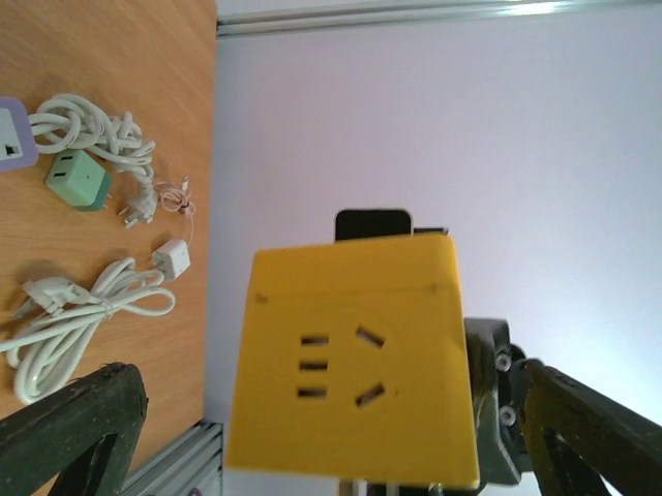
Input: To look directly at the green adapter, should a person facing the camera head-on turn left or right? Answer in JSON.
Output: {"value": "right"}
Input: Would it be wrong to say the purple power strip is in the left half of the picture? Answer in JSON.
Output: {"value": "no"}
